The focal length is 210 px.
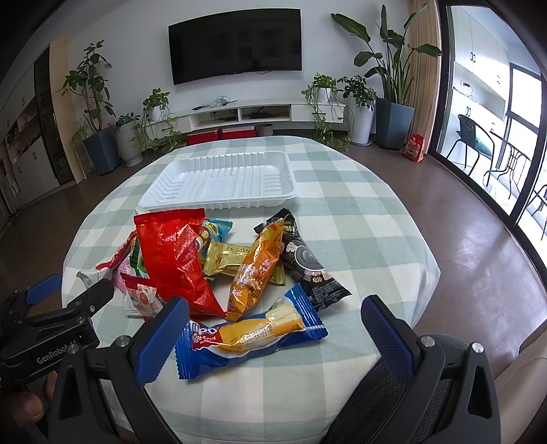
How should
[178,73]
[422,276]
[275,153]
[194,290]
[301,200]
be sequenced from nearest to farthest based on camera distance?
1. [194,290]
2. [422,276]
3. [301,200]
4. [275,153]
5. [178,73]

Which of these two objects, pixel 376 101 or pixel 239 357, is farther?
pixel 376 101

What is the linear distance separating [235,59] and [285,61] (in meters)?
0.525

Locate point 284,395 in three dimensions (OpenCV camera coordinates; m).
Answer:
(0.009, 0.132, 0.138)

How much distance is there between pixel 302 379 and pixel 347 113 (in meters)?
2.297

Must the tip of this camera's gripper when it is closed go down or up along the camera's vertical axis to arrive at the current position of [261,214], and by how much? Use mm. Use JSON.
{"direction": "up", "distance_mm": 71}

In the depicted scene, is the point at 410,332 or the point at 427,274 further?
the point at 427,274

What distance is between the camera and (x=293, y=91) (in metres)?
1.871

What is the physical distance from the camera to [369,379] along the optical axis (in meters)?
0.138

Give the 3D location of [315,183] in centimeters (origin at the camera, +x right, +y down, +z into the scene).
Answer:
(7.9, -10.2, 38.4)

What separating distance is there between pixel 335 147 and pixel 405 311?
6.291ft

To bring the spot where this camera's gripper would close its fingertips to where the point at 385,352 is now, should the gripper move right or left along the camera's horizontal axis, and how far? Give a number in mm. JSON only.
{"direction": "right", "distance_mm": 48}

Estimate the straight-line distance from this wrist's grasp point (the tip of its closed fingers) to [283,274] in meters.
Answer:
0.101

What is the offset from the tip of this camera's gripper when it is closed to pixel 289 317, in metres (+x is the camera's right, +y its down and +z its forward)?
(0.012, 0.032, 0.040)

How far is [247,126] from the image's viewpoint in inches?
76.80

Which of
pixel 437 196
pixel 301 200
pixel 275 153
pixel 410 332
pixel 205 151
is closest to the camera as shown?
pixel 410 332

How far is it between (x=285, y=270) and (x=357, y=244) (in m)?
0.106

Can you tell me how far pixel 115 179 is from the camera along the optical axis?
172.4 cm

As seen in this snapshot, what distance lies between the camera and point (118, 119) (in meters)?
1.540

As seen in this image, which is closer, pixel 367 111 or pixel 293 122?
pixel 367 111

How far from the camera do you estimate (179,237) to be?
0.172 m

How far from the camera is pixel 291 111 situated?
5.733 ft

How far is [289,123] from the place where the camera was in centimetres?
207.7

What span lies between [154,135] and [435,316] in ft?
8.765

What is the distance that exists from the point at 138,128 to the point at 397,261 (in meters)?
2.486

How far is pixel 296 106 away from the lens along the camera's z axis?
1.710 m

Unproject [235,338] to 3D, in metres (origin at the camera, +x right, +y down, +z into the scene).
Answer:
(-0.031, 0.081, 0.151)
